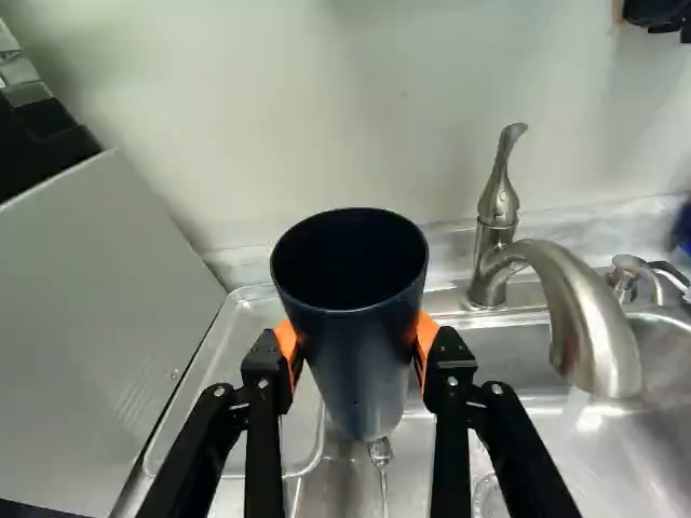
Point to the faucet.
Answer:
(588, 323)

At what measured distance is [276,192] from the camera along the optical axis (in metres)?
0.44

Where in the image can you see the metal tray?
(239, 356)

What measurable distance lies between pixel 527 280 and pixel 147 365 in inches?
23.36

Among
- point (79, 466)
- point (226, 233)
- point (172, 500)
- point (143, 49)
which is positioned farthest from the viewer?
point (226, 233)

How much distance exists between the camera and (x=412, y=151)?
386 millimetres

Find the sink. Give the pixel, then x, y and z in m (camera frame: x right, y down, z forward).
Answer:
(509, 350), at (0.252, 0.134, 0.422)

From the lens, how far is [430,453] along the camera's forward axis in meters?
0.46

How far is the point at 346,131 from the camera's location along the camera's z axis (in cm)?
37.2

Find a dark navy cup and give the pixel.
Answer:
(363, 372)

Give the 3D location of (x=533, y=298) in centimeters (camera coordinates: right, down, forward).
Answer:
(28.4, 4.7, 40.8)

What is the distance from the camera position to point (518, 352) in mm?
423

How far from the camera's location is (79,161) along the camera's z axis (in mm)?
296

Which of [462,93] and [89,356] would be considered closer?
[89,356]

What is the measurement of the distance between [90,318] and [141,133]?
0.28 m

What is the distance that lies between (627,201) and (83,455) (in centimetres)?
81.0

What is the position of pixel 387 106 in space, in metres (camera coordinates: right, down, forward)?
(0.043, -0.220, 0.348)

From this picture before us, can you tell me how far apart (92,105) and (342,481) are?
2.275 feet

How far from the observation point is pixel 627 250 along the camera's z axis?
43.9 centimetres

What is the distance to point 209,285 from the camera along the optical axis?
0.48 metres

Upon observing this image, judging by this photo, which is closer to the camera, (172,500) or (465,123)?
(172,500)
